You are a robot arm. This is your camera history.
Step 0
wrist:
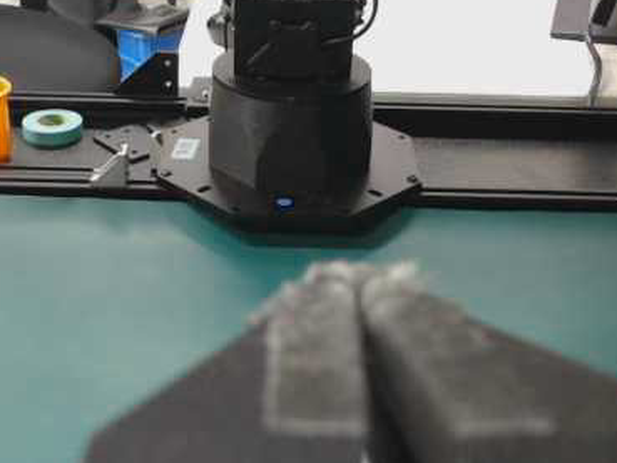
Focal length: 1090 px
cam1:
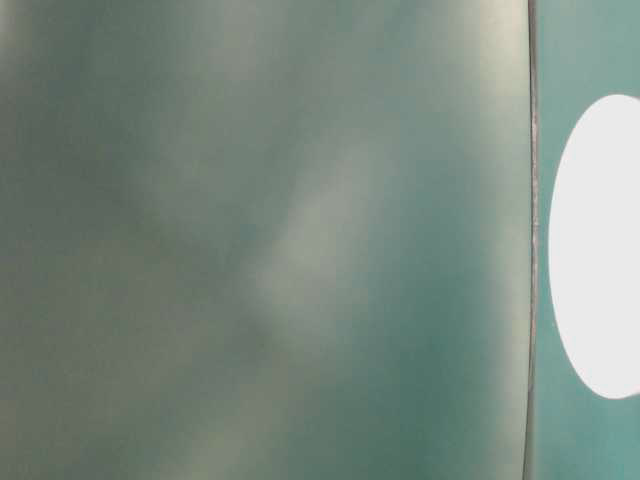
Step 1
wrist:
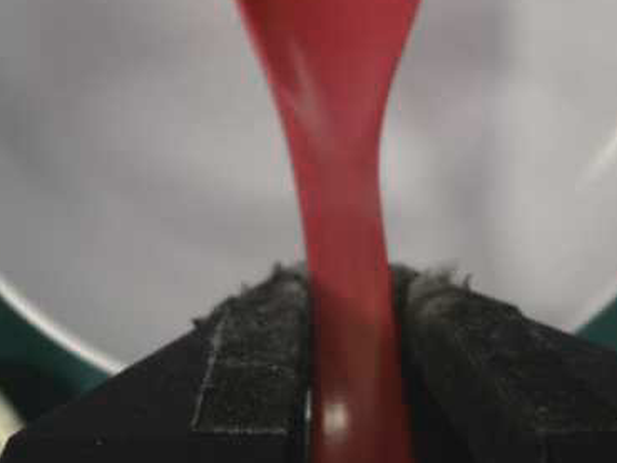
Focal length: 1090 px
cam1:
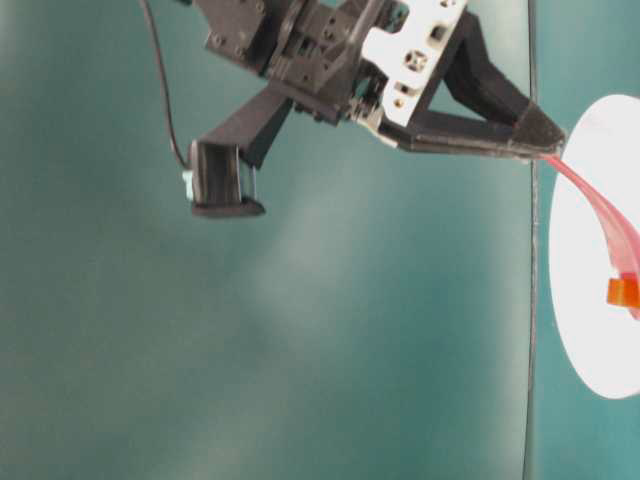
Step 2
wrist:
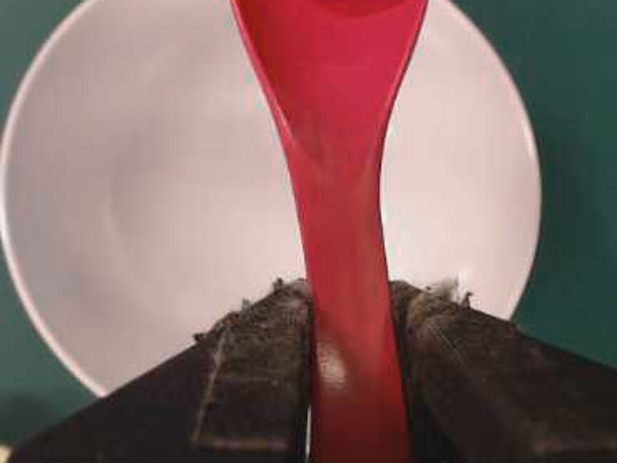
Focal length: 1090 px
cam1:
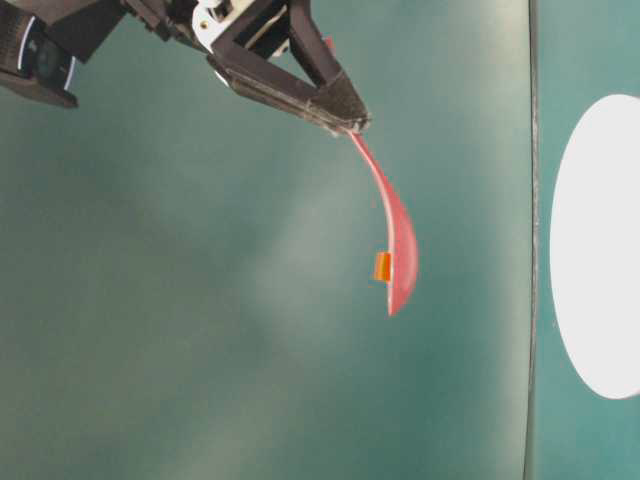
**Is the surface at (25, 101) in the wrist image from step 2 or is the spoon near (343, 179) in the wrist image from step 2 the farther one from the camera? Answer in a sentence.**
The surface at (25, 101) in the wrist image from step 2 is the more distant one.

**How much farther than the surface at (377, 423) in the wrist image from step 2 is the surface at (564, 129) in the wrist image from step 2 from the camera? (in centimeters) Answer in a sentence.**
The surface at (564, 129) in the wrist image from step 2 sits 24.3 cm further back.

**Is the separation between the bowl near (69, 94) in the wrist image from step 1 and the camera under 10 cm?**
no

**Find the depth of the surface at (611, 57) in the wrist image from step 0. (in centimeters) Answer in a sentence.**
The depth is 110.6 cm.

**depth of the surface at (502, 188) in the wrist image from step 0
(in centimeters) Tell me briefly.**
84.0 cm, roughly.

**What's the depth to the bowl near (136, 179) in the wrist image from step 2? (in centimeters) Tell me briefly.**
34.7 cm from the camera.

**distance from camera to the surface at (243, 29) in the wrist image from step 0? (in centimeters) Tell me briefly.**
Around 67.5 cm.

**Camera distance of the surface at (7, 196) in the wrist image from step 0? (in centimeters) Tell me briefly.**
Somewhere near 78.2 cm.

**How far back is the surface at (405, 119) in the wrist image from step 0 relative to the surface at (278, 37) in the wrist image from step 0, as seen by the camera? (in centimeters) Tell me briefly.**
Just about 24.8 cm.

